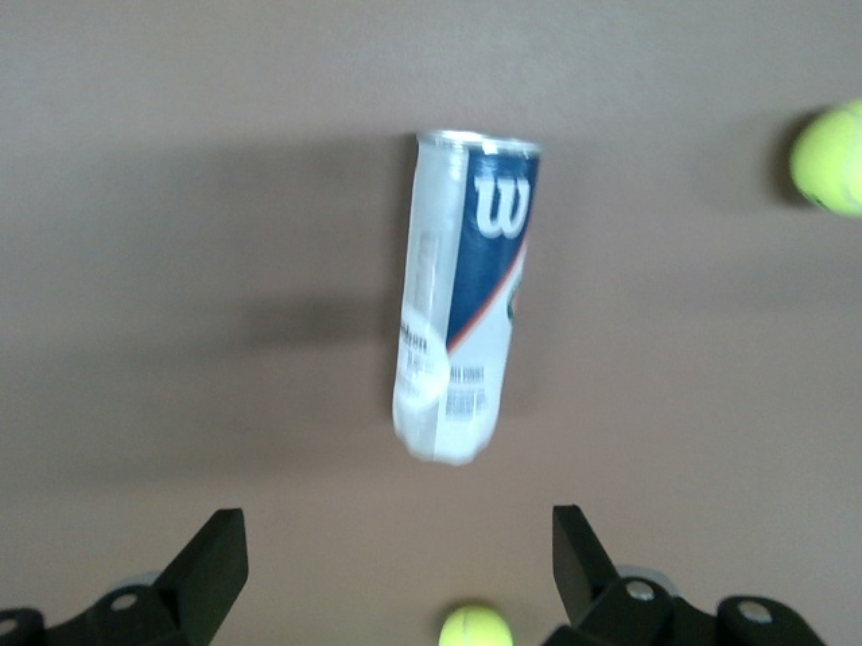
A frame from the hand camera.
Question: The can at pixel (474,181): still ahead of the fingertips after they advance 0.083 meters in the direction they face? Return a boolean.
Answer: True

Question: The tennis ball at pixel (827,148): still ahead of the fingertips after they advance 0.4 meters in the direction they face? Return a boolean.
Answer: False

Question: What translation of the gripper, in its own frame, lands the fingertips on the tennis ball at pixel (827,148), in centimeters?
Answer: Right 24.6 centimeters / up 14.7 centimeters / forward 15.9 centimeters

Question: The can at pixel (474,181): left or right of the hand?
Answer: Right

